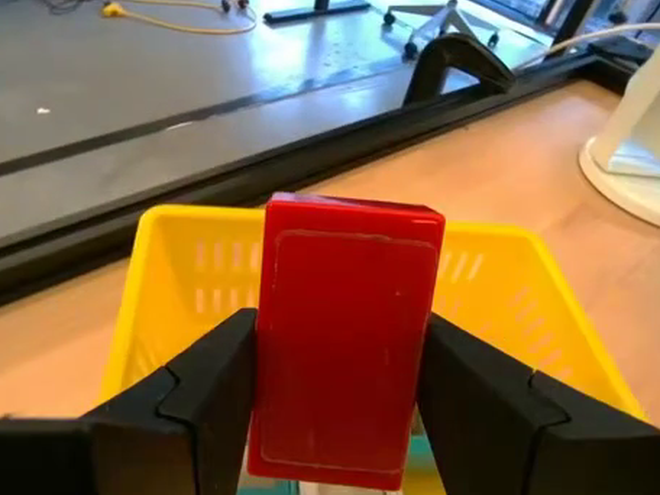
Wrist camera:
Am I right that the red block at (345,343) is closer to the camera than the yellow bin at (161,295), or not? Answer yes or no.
yes
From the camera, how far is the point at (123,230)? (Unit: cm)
21.0 centimeters
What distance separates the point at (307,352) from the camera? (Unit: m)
0.093 meters
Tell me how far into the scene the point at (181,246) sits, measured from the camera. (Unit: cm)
16.7 centimeters
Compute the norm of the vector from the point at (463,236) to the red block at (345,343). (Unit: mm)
109 millimeters
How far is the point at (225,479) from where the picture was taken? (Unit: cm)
7.5 centimeters
